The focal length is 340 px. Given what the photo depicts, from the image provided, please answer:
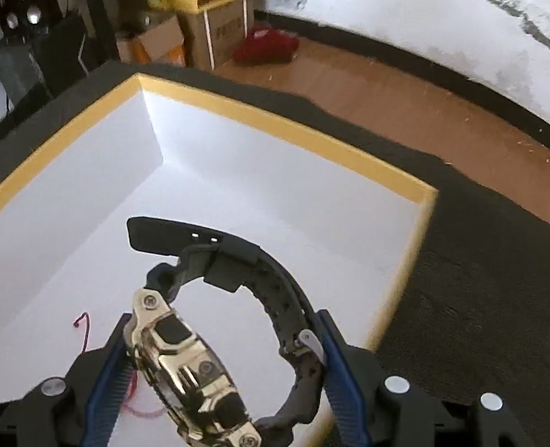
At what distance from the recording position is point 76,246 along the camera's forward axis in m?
0.28

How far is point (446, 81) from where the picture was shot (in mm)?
1257

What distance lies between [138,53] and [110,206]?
905 mm

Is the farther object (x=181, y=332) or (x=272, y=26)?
(x=272, y=26)

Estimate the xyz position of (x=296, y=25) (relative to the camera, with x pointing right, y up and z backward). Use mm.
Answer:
(132, 944, -1433)

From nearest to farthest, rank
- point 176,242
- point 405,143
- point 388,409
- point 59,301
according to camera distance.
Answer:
point 388,409
point 176,242
point 59,301
point 405,143

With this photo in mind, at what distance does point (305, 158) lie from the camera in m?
0.23

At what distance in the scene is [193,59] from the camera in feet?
3.90

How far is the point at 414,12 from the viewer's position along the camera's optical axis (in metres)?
1.11

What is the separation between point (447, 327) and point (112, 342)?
26.0cm

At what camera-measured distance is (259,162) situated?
0.26 metres

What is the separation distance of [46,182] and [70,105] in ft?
0.88

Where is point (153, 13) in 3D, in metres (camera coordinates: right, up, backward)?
(-0.431, 0.813, -1.055)

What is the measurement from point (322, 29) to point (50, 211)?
1514 millimetres

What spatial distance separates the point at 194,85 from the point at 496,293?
0.44 metres

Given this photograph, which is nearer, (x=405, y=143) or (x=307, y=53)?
(x=405, y=143)

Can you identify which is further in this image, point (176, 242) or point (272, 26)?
point (272, 26)

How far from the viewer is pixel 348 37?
1.36 metres

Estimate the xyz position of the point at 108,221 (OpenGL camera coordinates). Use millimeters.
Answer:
(-156, 3, -295)

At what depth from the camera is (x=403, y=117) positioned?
115.3cm

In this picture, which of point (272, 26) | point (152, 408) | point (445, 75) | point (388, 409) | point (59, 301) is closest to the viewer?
point (388, 409)

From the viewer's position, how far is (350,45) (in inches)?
54.40

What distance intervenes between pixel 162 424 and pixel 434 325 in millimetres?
226
